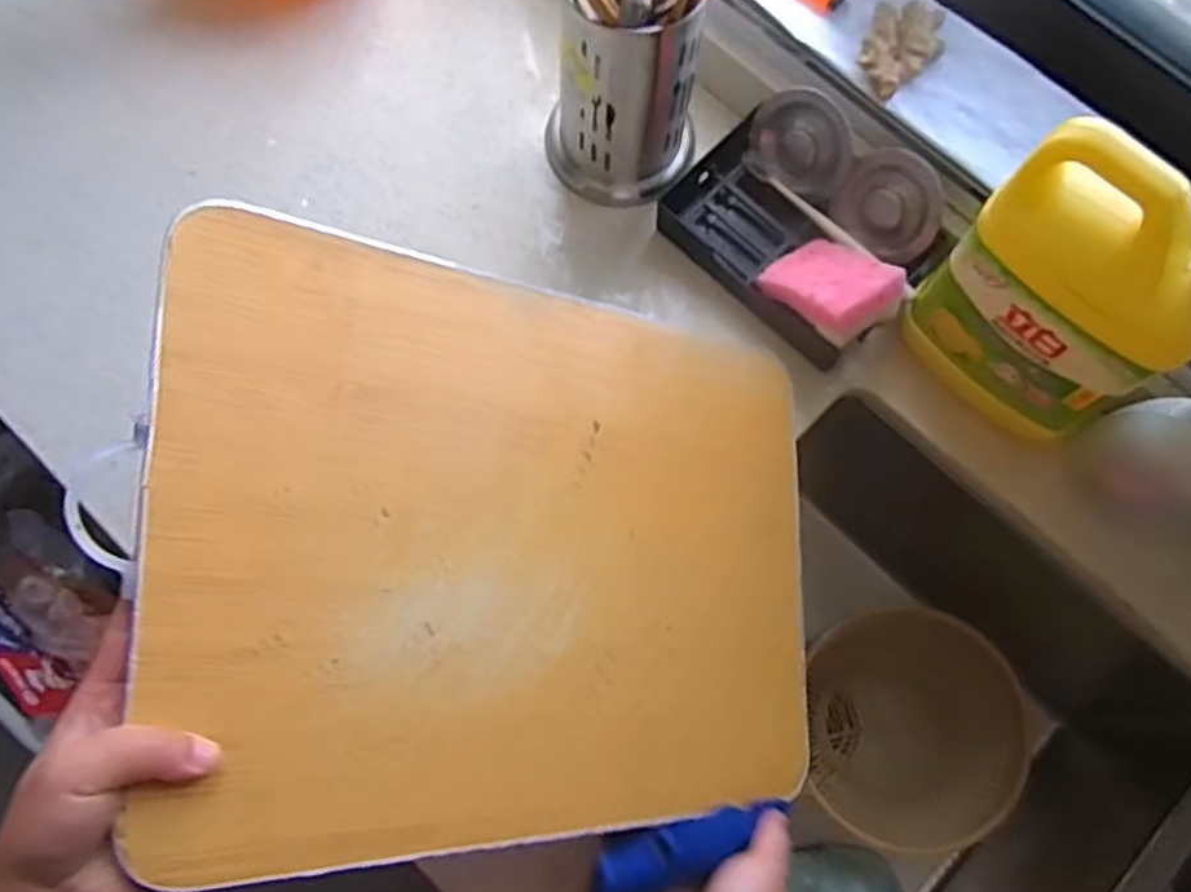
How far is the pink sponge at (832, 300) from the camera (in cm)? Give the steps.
Opposite edges: (792, 251), (886, 320)
True size ~ 8.5 cm
Apparent size = sqrt((886 - 792)**2 + (320 - 251)**2) = 117 px
Focal length ~ 850 px
Distance = focal length * true size / apparent size = 850 * 8.5 / 117 = 61.8 cm
